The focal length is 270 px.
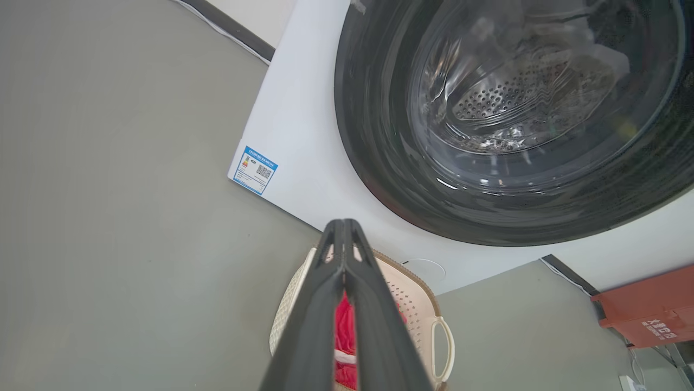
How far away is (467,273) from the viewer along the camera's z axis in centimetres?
59.8

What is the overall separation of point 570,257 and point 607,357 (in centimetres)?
42.3

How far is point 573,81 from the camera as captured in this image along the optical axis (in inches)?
13.33

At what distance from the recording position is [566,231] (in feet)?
1.326

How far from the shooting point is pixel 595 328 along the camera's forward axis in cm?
106.9

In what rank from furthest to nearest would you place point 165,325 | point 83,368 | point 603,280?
point 603,280 → point 165,325 → point 83,368

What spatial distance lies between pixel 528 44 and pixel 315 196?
422 mm

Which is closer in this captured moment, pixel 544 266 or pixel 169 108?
pixel 169 108

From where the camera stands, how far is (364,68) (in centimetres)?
34.0

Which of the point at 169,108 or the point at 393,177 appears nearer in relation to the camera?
the point at 393,177

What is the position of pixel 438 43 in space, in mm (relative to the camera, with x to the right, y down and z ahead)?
(121, -185, 334)

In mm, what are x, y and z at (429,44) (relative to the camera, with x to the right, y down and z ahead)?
(109, -183, 333)

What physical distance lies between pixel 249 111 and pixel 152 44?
314 mm

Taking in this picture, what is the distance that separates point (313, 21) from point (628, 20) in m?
0.367

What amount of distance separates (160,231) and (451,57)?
556 mm

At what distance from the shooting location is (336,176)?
497 millimetres

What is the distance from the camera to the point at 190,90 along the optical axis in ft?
2.253

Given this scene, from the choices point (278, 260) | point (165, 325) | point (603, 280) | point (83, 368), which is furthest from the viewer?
point (603, 280)

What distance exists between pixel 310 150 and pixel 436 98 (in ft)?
0.738

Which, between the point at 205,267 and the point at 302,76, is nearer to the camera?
the point at 302,76

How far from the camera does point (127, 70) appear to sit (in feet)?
2.037

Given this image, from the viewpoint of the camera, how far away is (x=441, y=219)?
0.461 meters

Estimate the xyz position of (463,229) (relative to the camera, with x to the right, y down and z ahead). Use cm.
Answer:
(20.9, 7.4, 46.1)
